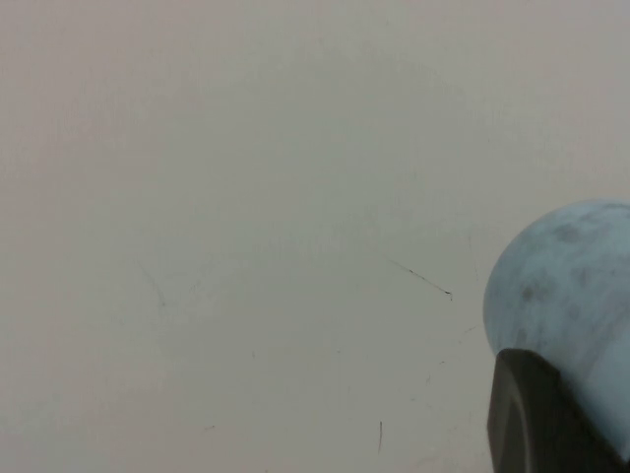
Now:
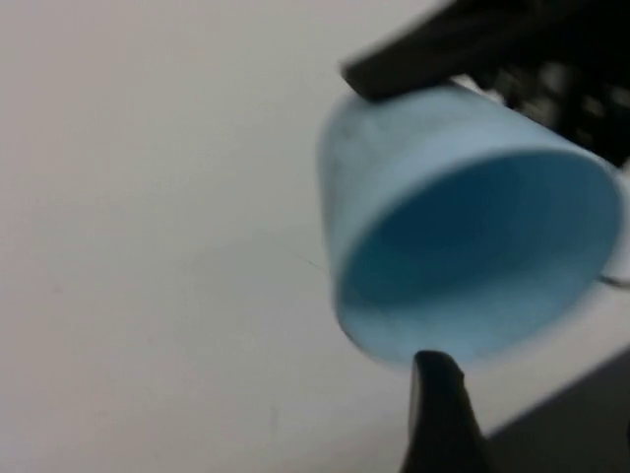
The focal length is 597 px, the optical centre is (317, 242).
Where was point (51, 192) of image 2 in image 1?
[149, 215]
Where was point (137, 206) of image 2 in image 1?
[230, 224]
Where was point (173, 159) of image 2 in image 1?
[263, 175]
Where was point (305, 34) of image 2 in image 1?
[393, 39]
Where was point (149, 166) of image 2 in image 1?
[240, 184]
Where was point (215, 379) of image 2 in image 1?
[311, 396]
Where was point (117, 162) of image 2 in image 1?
[210, 181]
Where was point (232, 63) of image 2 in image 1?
[319, 74]
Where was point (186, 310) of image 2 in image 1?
[280, 327]
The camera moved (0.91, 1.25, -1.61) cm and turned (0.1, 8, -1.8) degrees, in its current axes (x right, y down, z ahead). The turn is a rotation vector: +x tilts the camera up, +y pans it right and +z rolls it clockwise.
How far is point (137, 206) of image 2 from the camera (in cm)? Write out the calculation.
Match in image 1: (230, 224)
Lens distortion: small
Corrected for the turn = (230, 224) rotated by (-0.1, -8, 1.8) degrees = (143, 220)
Parallax in y = 220 - 206 = 14 px
Pixels from centre = 220 - 242 = -22 px
Depth = (focal length * move down - pixels from centre * move ahead) / parallax = (597 * 1.25 - (-22) * (-1.61)) / 14 = (746.25 - 35.42) / 14 = 710.83 / 14 = 50.8 cm
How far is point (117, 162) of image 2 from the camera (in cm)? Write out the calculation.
Match in image 1: (210, 181)
Lens distortion: small
Corrected for the turn = (210, 181) rotated by (-0.1, -8, 1.8) degrees = (123, 175)
Parallax in y = 175 - 162 = 13 px
Pixels from centre = 175 - 242 = -67 px
Depth = (focal length * move down - pixels from centre * move ahead) / parallax = (597 * 1.25 - (-67) * (-1.61)) / 13 = (746.25 - 107.87) / 13 = 638.38 / 13 = 49.1 cm
